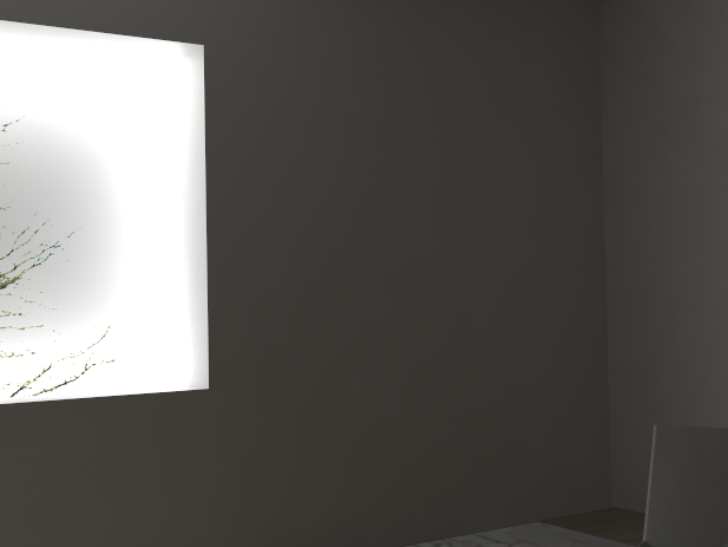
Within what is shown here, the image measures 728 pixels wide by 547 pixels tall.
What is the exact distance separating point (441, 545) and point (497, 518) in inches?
110

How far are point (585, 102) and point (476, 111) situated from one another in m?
0.66

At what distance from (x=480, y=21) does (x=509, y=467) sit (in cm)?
195

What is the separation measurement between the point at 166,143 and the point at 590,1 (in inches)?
83.0

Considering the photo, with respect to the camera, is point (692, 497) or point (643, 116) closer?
point (692, 497)

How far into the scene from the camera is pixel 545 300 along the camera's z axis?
4700 millimetres

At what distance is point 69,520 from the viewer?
357cm

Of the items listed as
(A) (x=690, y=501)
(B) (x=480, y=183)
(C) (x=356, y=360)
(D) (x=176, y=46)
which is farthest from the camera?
(B) (x=480, y=183)

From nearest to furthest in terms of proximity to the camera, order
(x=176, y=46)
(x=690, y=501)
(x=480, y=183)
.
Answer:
1. (x=690, y=501)
2. (x=176, y=46)
3. (x=480, y=183)

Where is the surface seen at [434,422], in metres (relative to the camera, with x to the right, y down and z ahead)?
(0.30, 0.62, 4.36)

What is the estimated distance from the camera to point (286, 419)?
401 centimetres

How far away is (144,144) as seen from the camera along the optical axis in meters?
4.17

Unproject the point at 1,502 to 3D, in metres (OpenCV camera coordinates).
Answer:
(-1.17, 0.74, 3.46)

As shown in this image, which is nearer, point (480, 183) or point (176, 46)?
point (176, 46)

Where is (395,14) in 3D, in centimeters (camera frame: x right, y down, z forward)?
(13, -107, 432)

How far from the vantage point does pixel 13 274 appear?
390cm

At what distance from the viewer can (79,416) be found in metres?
3.60

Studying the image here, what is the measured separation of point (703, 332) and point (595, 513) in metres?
0.99

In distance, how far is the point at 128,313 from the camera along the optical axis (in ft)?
13.5

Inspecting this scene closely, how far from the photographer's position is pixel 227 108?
3.91 meters

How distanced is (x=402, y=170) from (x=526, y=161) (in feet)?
2.21

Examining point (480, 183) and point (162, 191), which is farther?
point (480, 183)

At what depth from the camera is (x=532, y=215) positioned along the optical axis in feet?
15.3
